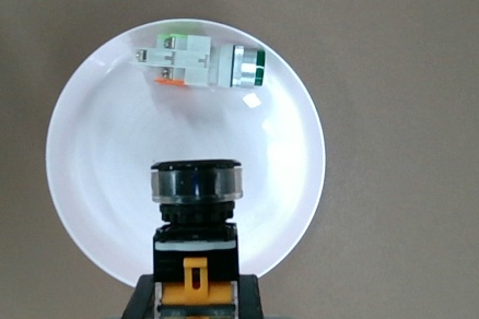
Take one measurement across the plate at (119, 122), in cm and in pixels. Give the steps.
Real size ≈ 18.5 cm
Opposite edges: (46, 160), (323, 139)
Apparent size = √((323 − 46)² + (160 − 139)²) = 278 px
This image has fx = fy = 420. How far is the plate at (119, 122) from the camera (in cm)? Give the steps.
Depth = focal length × real size ÷ apparent size = 420 × 18.5 ÷ 278 = 27.9 cm
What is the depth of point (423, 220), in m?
0.29
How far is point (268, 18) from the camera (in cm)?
28.9
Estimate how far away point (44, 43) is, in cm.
29.6
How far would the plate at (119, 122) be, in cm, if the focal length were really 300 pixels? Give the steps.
Depth = focal length × real size ÷ apparent size = 300 × 18.5 ÷ 278 = 20.0 cm
